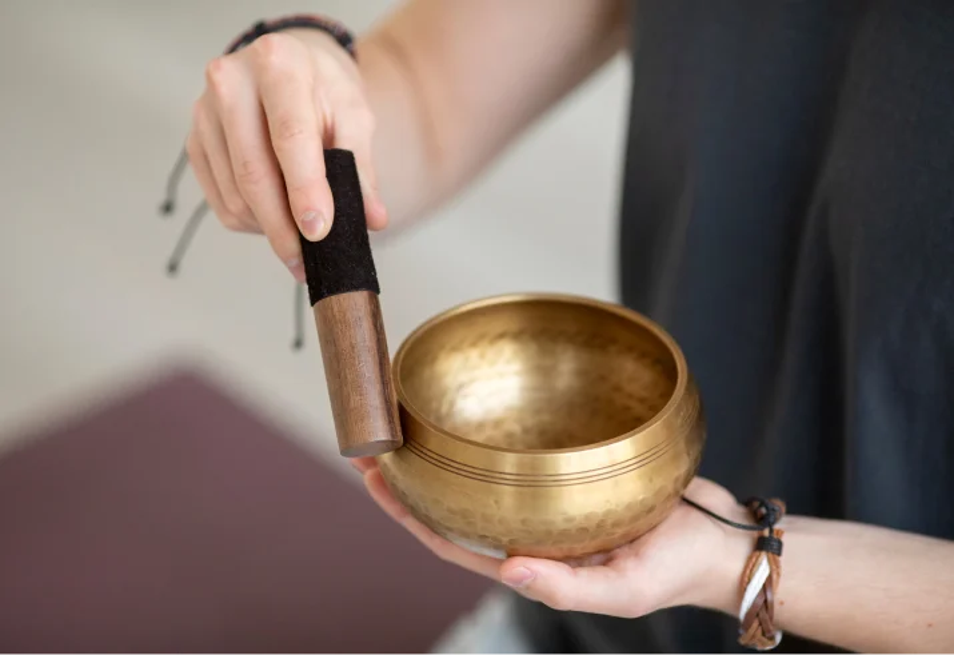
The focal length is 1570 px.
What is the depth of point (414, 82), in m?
0.735
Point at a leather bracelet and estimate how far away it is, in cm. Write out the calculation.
Position in the image: (762, 579)
Edge pixels: (757, 648), (769, 500)
Size in the image = sqrt((769 - 757)^2 + (648 - 500)^2) = 148 px
Real size: about 5.5 cm
Depth = focal length * real size / size in the image = 1570 * 5.5 / 148 = 58.3 cm
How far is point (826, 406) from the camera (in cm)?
66.3
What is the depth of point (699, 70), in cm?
67.6
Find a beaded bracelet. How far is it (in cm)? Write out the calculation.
Position in the image: (292, 24)
Edge pixels: (228, 46), (347, 30)
Size in the image = sqrt((347 - 228)^2 + (46 - 30)^2) = 120 px
Real size: about 5.0 cm
Depth = focal length * real size / size in the image = 1570 * 5.0 / 120 = 65.4 cm
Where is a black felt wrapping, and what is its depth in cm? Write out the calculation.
Position in the image: (343, 238)
Edge pixels: (336, 294), (346, 151)
Size in the image = sqrt((346 - 336)^2 + (294 - 151)^2) = 143 px
Real size: about 5.1 cm
Depth = focal length * real size / size in the image = 1570 * 5.1 / 143 = 56.0 cm
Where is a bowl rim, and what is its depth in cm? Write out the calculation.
Position in the image: (545, 298)
Edge pixels: (392, 367), (686, 367)
Size in the image = 686 - 392 = 294 px
Real size: about 11.2 cm
Depth = focal length * real size / size in the image = 1570 * 11.2 / 294 = 59.8 cm
